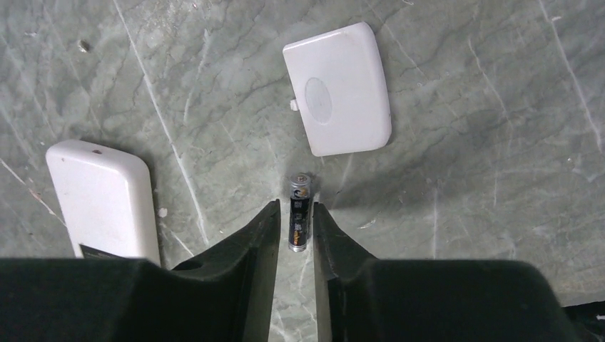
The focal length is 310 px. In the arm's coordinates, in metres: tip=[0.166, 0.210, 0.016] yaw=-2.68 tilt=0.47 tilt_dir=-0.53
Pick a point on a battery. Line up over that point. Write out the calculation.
Battery: at (299, 179)
Going straight down, the gripper lands at: (296, 208)
Offset right in the picture ≈ 0.001 m
Offset up in the picture ≈ 0.013 m
Picture right, in the arm's axes = (cos(yaw), sin(yaw)) = (cos(-2.68), sin(-2.68)) = (-0.895, -0.445)
Picture up, in the arm's axes = (-sin(yaw), cos(yaw)) = (0.445, -0.895)
Move = offset right × picture right + offset up × picture up = 0.001 × (-0.895, -0.445) + 0.013 × (0.445, -0.895) = (0.005, -0.012) m
New position = tip + move = (0.166, 0.210) + (0.005, -0.012) = (0.171, 0.198) m
Distance to move = √(0.005² + (-0.012)²) = 0.013 m
Lined up to begin with (within 0.02 m)? 0.013 < 0.02, so yes
